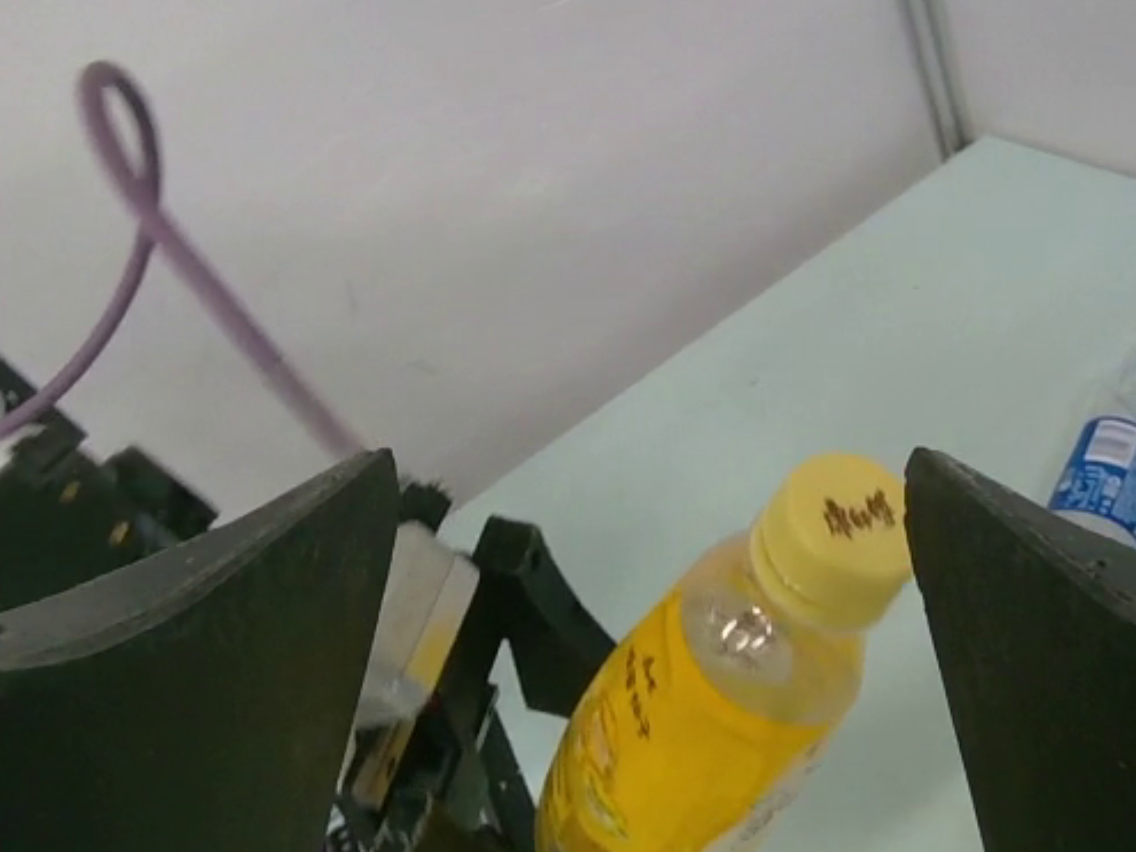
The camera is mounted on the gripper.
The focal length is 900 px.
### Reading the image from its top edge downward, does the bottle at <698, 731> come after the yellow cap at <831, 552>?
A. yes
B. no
A

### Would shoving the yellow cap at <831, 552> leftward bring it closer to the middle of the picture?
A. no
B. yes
B

